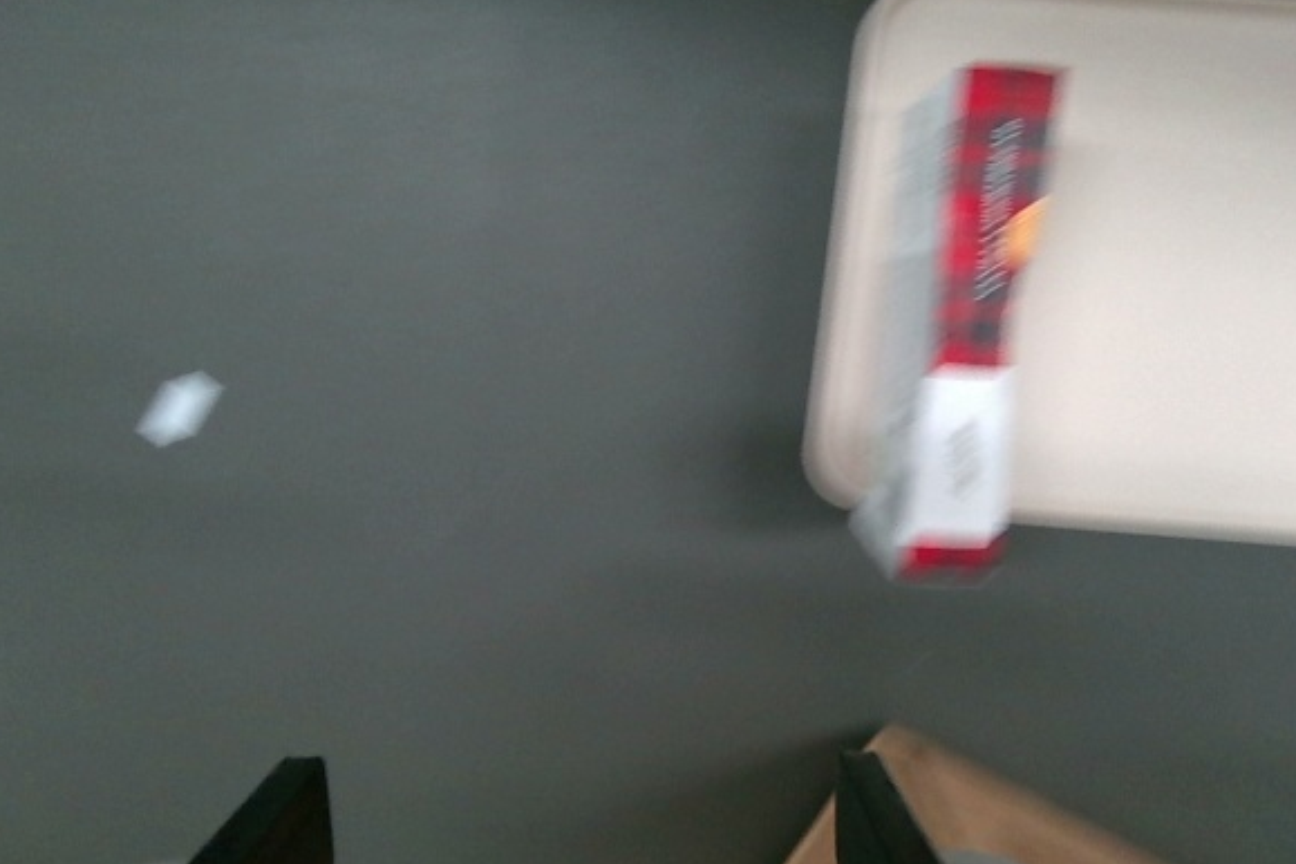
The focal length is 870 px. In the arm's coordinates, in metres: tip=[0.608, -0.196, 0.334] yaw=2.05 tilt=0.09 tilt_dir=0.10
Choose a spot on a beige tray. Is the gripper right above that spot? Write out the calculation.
Beige tray: pixel (1194, 269)
Spot straight below the gripper: (634, 429)
Offset right in the picture ~ 0.294 m
Offset up in the picture ~ 0.085 m
Picture right, in the arm's axes = (cos(yaw), sin(yaw)) = (cos(2.05), sin(2.05)) = (-0.461, 0.887)
Picture up, in the arm's axes = (-sin(yaw), cos(yaw)) = (-0.887, -0.461)
Move = offset right * picture right + offset up * picture up = 0.294 * (-0.461, 0.887) + 0.085 * (-0.887, -0.461) = (-0.211, 0.222) m
New position = tip + move = (0.608, -0.196) + (-0.211, 0.222) = (0.397, 0.026) m
Length of the move = sqrt((-0.211)**2 + 0.222**2) = 0.306 m
Lined up (within 0.02 m)? 0.306 >= 0.02, so no
